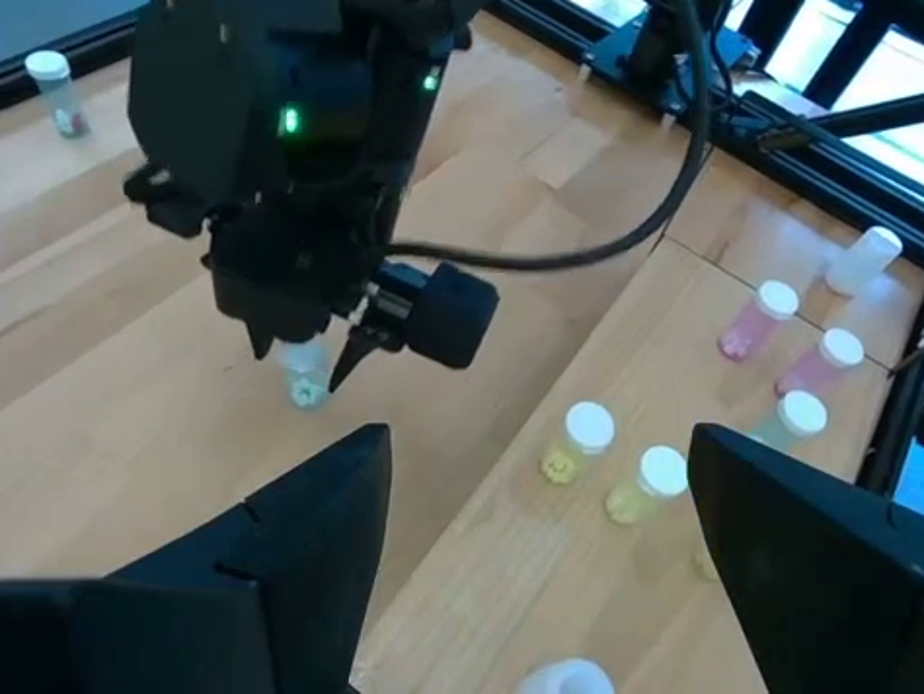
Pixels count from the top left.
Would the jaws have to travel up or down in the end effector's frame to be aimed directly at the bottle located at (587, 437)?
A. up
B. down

B

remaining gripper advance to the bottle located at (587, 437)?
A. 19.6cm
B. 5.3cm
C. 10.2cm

A

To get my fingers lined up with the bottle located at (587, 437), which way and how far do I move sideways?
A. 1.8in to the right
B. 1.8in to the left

A

